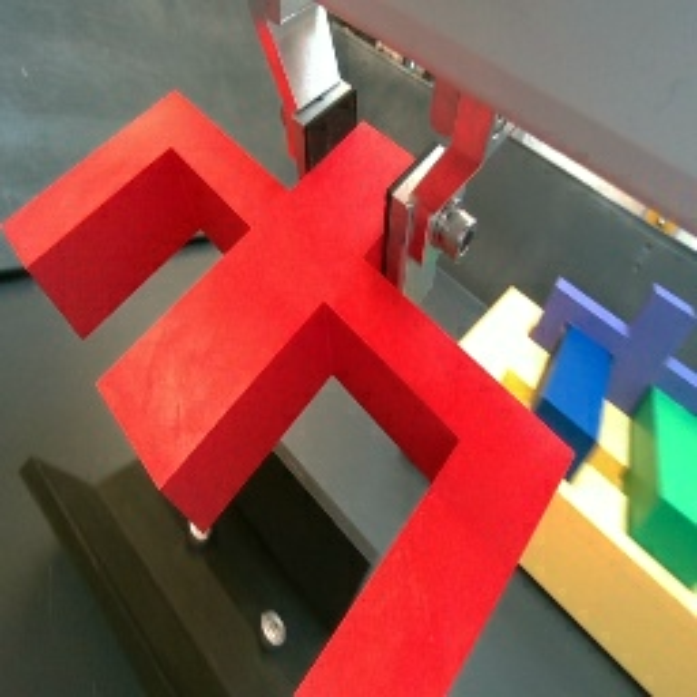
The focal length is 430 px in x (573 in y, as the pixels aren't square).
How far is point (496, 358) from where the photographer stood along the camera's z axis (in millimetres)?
336

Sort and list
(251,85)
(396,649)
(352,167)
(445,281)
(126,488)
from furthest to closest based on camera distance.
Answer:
1. (445,281)
2. (251,85)
3. (126,488)
4. (352,167)
5. (396,649)

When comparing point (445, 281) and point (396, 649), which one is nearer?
point (396, 649)

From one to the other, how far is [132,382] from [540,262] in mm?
511

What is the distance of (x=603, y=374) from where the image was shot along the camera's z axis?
1.032 ft

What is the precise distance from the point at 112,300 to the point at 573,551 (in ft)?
0.869

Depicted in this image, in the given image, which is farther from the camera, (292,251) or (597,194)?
(597,194)

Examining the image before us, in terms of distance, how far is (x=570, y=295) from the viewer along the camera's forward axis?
0.362 m

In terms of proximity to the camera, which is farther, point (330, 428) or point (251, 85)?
point (251, 85)

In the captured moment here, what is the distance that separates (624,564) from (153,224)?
274 mm

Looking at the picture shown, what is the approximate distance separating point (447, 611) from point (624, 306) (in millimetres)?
502

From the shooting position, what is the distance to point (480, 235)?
1.785ft

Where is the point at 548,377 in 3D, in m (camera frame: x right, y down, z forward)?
(0.138, 0.014, 0.280)

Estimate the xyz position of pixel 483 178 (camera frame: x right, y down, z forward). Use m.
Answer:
(0.179, -0.160, 0.532)

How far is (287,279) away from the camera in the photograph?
113 mm

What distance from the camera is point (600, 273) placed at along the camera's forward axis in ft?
1.580

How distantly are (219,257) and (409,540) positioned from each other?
0.343m

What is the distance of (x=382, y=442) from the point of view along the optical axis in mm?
309

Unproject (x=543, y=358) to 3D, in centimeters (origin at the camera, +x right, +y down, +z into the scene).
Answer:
(17.7, 0.7, 36.9)

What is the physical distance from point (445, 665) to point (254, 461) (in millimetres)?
62

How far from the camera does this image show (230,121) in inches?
17.09

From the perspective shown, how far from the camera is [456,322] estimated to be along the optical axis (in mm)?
483

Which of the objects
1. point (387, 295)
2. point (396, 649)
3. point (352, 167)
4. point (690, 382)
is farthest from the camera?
point (690, 382)
